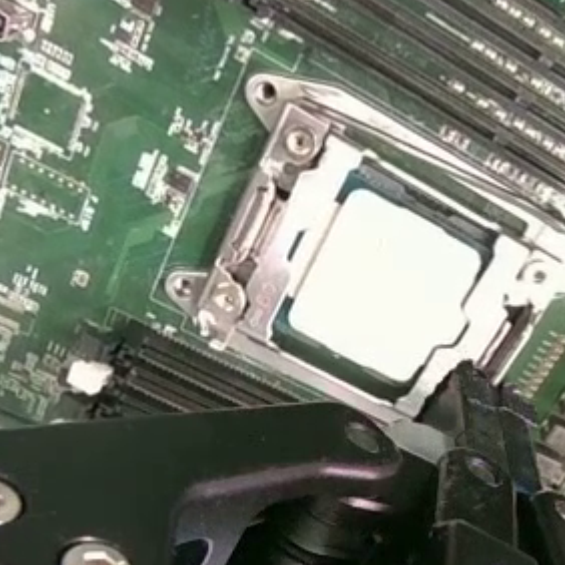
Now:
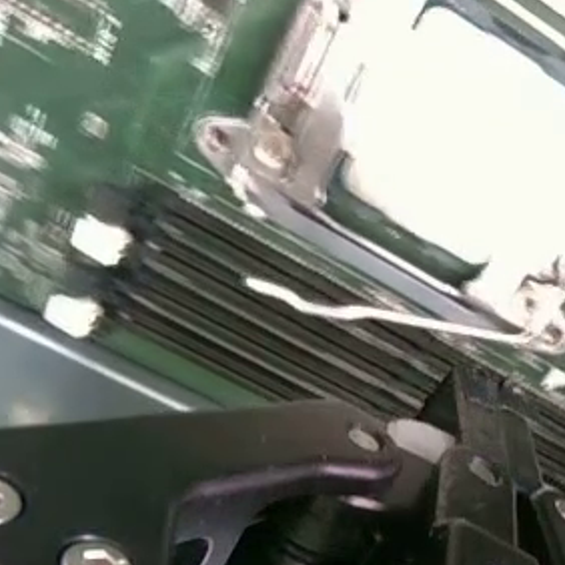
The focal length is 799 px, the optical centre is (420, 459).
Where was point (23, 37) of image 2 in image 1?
[20, 213]
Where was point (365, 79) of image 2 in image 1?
[304, 241]
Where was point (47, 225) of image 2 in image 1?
[43, 356]
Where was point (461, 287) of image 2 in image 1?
[394, 401]
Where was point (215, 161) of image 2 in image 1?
[182, 303]
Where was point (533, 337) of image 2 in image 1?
hidden
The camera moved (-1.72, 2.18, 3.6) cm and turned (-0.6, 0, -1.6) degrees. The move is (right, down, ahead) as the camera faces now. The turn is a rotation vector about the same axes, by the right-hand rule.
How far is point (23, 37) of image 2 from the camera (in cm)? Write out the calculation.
In image 1: (20, 213)
Lens distortion: too large to triangulate
Depth by eye: about 17.0 cm
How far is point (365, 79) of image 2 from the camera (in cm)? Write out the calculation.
In image 1: (304, 241)
Lens distortion: small
With the camera's turn undone = (304, 241) rotated by (0.6, 0, 1.6) degrees = (310, 229)
Parallax in y = 229 - 79 = 150 px
Pixels from centre = 229 - 459 = -230 px
Depth = (focal length * move down - pixels from centre * move ahead) / parallax = (799 * 2.18 - (-230) * 3.6) / 150 = (1741.82 - (-828)) / 150 = 2569.82 / 150 = 17.1 cm
